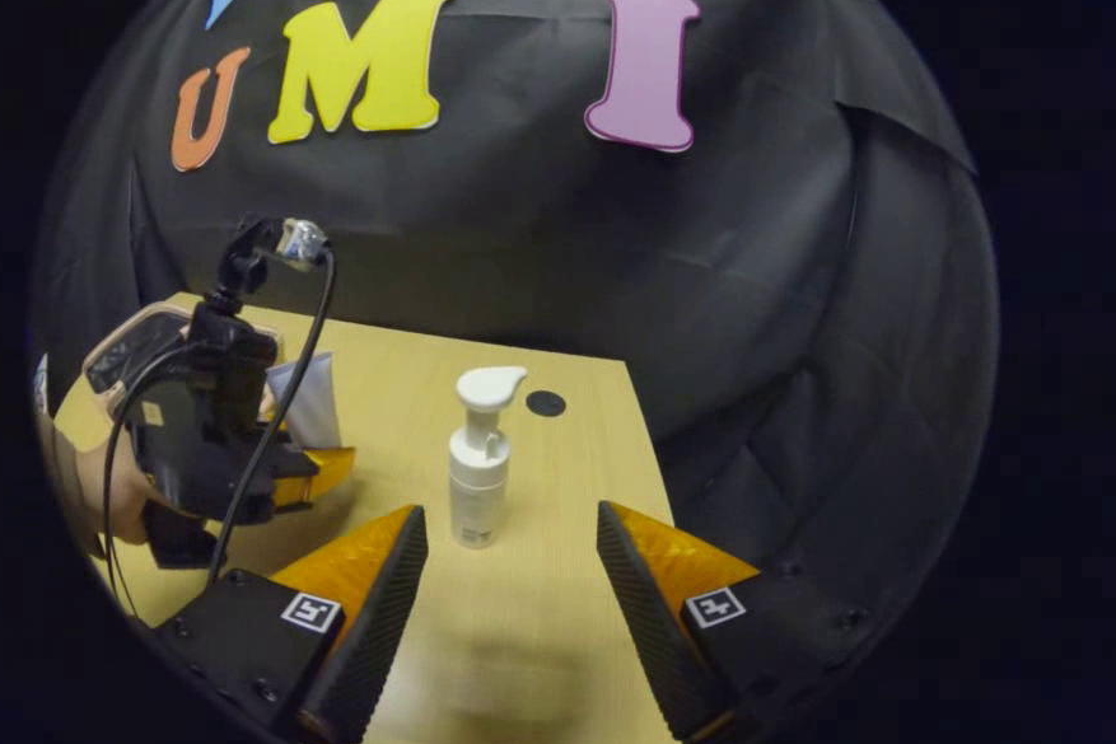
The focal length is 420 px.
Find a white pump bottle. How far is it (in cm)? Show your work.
Pixel: (479, 462)
Endpoints: (449, 449), (510, 459)
Apparent size = √((510 - 449)² + (459 - 449)²) = 62 px
Real size ≈ 4.4 cm
Distance from the camera = focal length × real size / apparent size = 420 × 4.4 / 62 = 29.8 cm
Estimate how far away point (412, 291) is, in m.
0.71
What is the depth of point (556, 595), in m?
0.33
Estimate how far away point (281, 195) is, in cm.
63.3
